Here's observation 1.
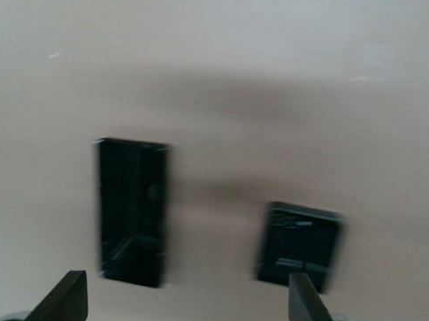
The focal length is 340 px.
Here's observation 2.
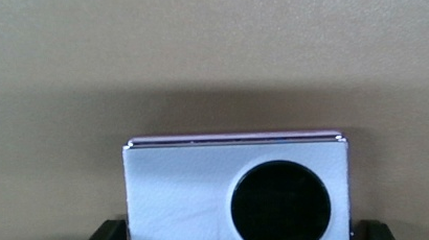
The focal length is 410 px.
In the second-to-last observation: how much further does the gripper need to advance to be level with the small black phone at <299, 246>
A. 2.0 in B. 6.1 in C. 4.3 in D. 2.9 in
B

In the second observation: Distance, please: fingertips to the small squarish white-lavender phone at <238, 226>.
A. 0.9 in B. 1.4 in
B

